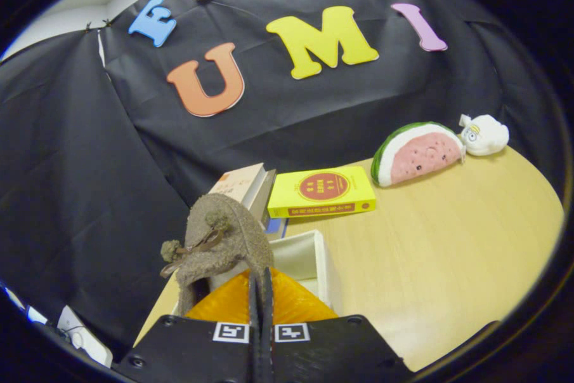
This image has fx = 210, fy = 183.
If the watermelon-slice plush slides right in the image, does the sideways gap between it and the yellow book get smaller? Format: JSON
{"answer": "no"}
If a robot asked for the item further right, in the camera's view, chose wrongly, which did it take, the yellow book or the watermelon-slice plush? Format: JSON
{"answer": "the yellow book"}
